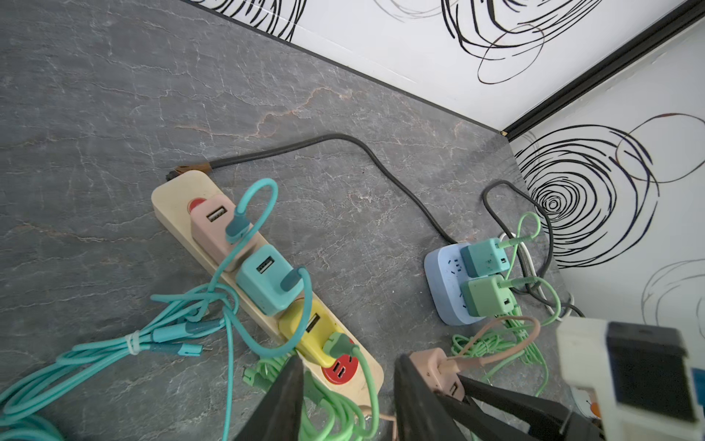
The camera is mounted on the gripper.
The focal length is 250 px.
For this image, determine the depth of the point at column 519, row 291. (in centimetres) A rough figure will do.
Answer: 44 cm.
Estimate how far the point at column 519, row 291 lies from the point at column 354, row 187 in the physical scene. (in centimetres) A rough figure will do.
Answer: 35 cm.
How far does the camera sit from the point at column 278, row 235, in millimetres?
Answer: 261 mm.
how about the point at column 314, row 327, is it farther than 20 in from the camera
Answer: No.
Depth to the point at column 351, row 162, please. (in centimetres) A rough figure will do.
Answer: 35 cm.
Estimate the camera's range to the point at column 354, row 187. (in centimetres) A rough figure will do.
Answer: 34 cm.
